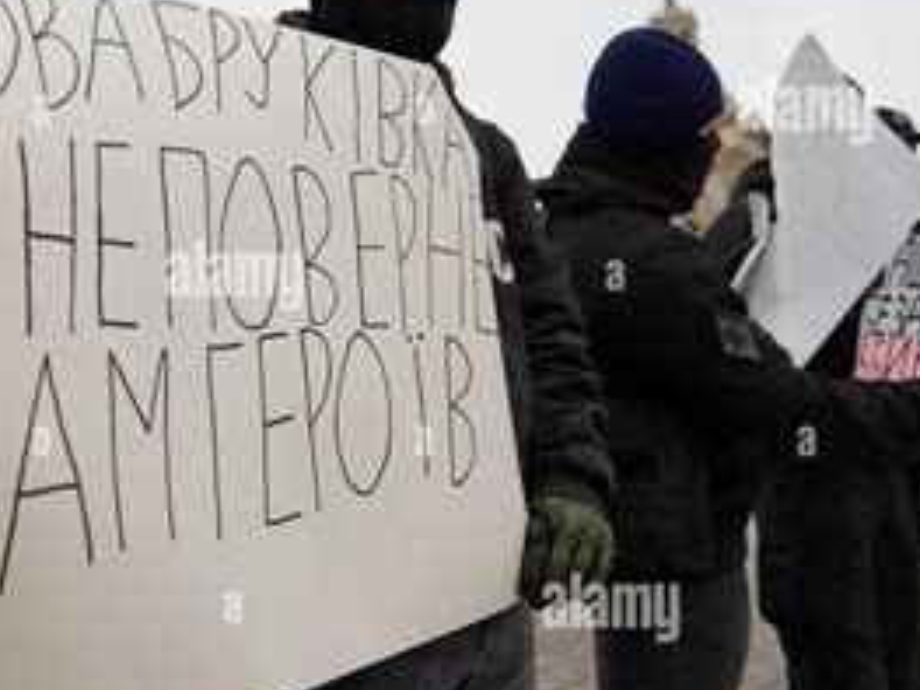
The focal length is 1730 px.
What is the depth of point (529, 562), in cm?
184.8
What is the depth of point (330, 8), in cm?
198.8
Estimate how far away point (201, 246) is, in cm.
158.5
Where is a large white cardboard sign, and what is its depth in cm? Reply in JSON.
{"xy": [131, 355], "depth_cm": 150.9}
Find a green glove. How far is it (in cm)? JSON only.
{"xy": [564, 548], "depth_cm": 185.5}
